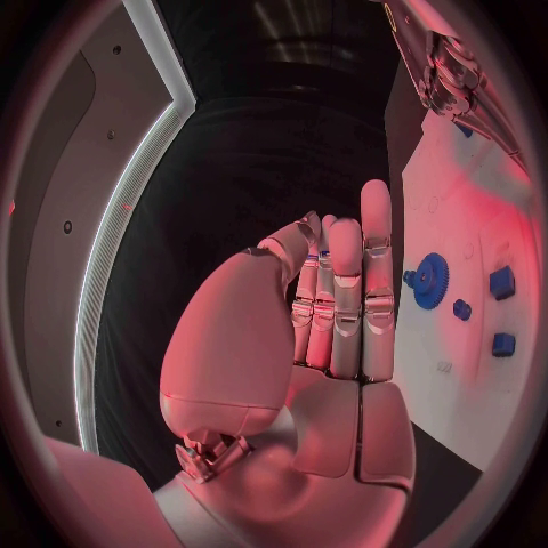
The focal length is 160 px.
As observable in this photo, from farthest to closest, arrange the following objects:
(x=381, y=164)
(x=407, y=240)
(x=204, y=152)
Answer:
(x=204, y=152), (x=381, y=164), (x=407, y=240)

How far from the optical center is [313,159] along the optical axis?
26.39 inches

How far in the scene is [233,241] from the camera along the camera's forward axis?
0.650m

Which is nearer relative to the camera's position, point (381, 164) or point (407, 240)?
point (407, 240)

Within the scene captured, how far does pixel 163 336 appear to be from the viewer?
0.619 m

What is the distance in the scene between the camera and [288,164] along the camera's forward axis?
68.7 cm

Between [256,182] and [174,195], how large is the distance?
0.558 metres

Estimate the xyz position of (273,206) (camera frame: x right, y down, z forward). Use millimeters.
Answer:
(-11, -239, 654)

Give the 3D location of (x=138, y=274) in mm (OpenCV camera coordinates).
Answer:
(-837, 1, 724)

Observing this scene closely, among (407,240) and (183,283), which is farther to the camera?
(183,283)

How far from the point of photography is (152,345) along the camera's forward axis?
611mm

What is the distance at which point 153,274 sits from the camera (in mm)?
699

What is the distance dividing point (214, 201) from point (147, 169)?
877mm

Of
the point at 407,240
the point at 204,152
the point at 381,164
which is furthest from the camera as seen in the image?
the point at 204,152

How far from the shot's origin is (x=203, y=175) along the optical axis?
78.7 centimetres

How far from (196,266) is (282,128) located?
772mm

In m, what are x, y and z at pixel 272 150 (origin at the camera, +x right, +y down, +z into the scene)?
(-0.020, -0.531, 0.727)

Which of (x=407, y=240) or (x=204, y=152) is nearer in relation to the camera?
(x=407, y=240)

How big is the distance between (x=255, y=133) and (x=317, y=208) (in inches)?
22.73

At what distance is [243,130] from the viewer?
81.5 centimetres

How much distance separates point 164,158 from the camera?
97.0cm

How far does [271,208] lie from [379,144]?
69.0 centimetres

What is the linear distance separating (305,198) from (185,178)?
763 mm
